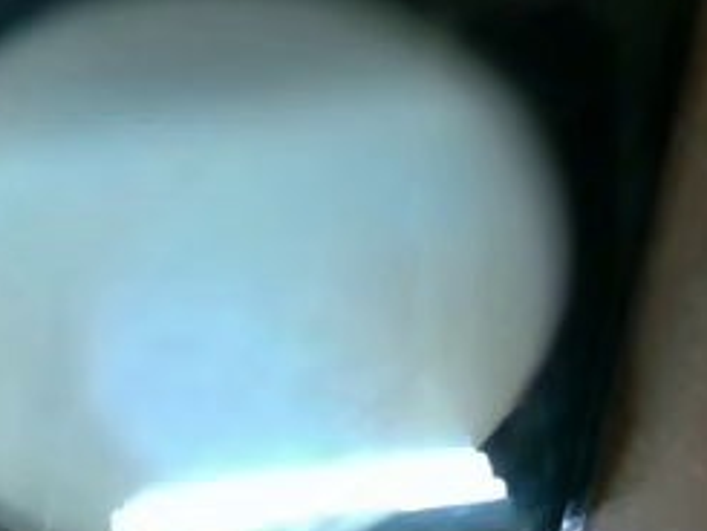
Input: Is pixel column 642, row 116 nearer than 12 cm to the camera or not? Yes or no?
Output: yes
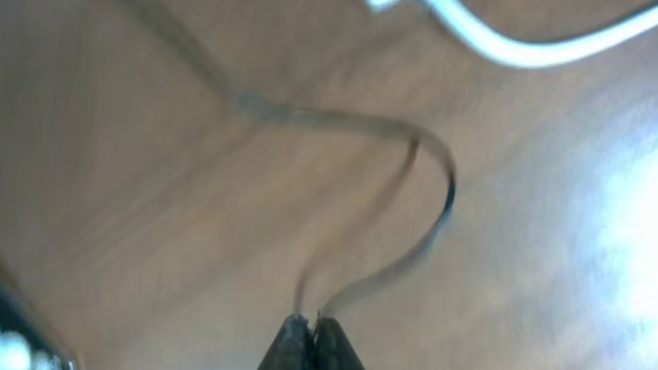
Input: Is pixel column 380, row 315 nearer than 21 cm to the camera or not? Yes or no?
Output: no
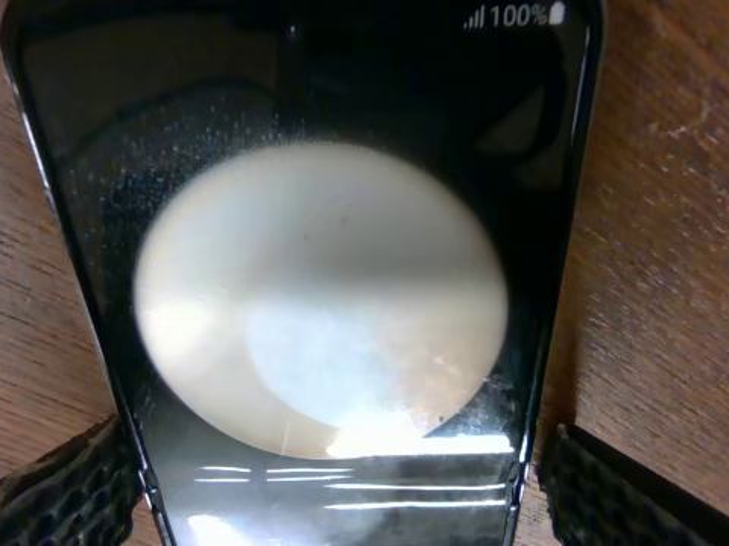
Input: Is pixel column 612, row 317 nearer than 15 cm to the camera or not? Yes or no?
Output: yes
